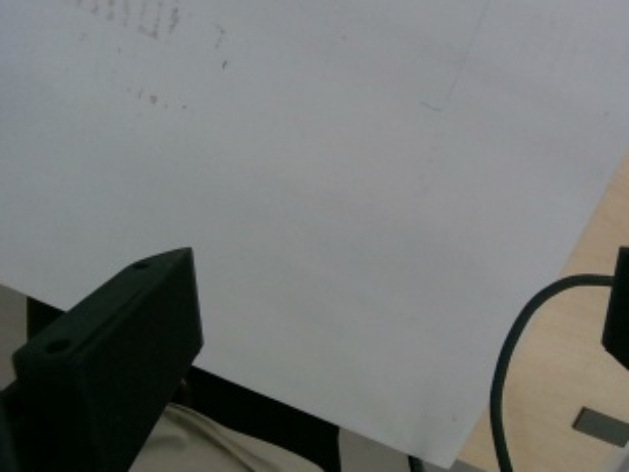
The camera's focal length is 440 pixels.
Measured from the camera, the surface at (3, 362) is 1301 mm away.
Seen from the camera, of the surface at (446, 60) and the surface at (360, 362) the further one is the surface at (360, 362).
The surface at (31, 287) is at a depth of 392 mm.
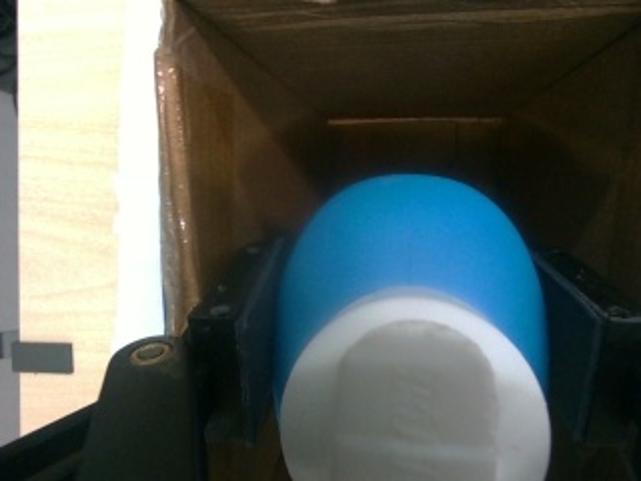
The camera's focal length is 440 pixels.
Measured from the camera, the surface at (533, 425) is 59 mm away.
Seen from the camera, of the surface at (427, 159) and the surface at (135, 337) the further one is the surface at (135, 337).
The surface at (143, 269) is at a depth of 272 mm.
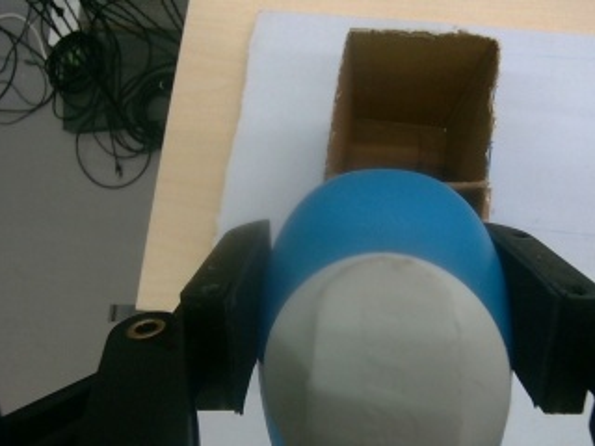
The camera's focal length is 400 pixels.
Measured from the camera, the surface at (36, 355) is 1177 mm away.
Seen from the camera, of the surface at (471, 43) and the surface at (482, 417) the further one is the surface at (471, 43).
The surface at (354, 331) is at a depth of 62 mm.
